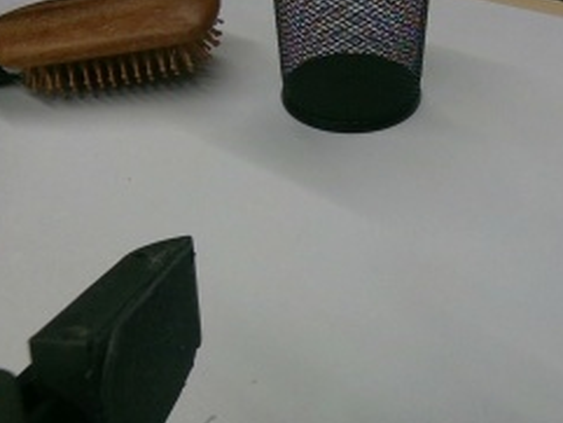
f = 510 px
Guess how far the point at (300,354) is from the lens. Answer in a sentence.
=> The scene depth at the point at (300,354) is 182 millimeters.
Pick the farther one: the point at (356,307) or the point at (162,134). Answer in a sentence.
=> For the point at (356,307) versus the point at (162,134), the deeper object is the point at (162,134).
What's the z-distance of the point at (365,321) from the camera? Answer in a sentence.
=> The point at (365,321) has a depth from the camera of 189 millimeters.
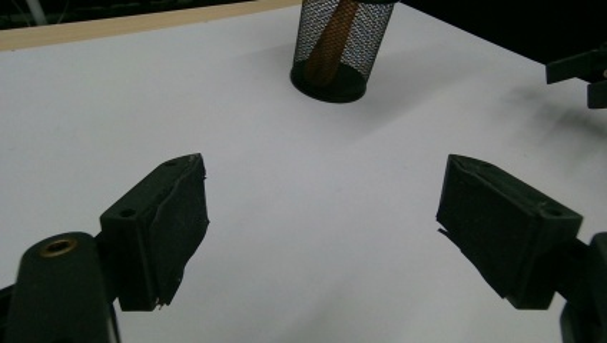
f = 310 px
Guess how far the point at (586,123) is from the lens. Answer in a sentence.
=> The scene depth at the point at (586,123) is 368 millimeters.
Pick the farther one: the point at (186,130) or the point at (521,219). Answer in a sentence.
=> For the point at (186,130) versus the point at (521,219), the deeper object is the point at (186,130).
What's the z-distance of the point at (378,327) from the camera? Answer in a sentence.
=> The point at (378,327) has a depth from the camera of 165 millimeters.
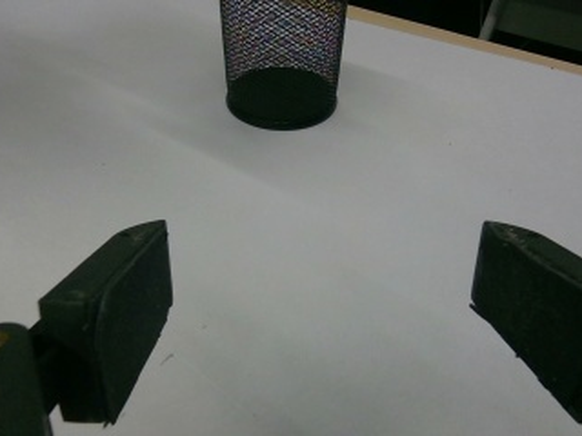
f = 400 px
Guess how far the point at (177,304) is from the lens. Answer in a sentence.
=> The scene depth at the point at (177,304) is 177 millimeters.
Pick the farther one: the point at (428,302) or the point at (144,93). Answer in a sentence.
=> For the point at (428,302) versus the point at (144,93), the deeper object is the point at (144,93).
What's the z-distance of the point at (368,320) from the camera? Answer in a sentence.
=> The point at (368,320) has a depth from the camera of 174 millimeters.
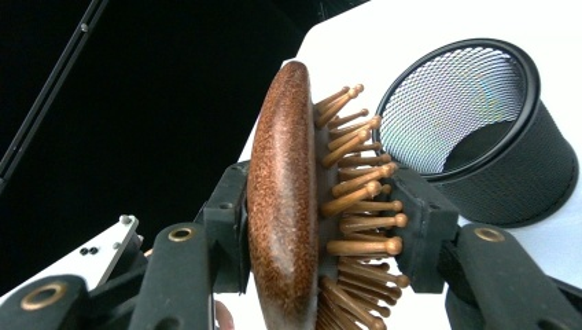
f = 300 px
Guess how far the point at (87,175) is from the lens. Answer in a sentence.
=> The scene depth at the point at (87,175) is 1060 millimeters.
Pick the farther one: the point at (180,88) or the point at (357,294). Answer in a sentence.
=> For the point at (180,88) versus the point at (357,294), the deeper object is the point at (180,88).
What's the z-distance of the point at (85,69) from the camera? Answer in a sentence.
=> The point at (85,69) has a depth from the camera of 1003 millimeters.
